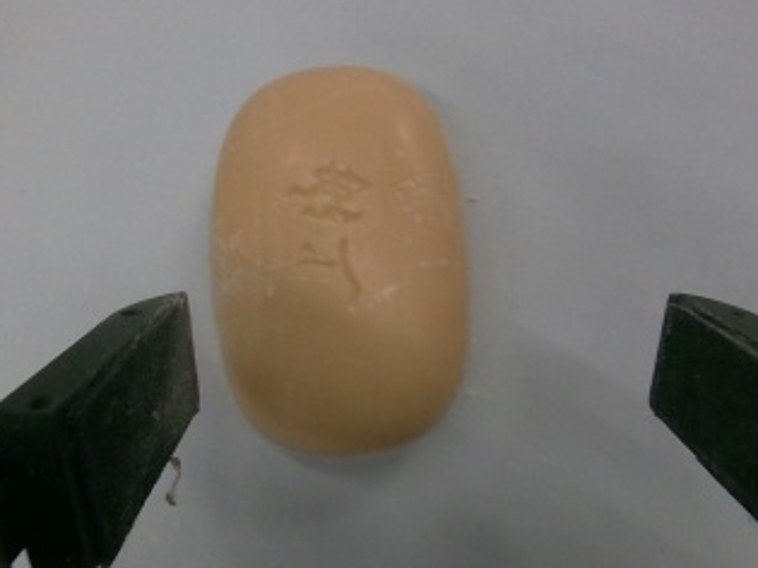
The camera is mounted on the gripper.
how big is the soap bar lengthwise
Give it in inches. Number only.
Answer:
3.3
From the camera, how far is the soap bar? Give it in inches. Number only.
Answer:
4.2
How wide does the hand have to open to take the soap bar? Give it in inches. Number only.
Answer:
2.1
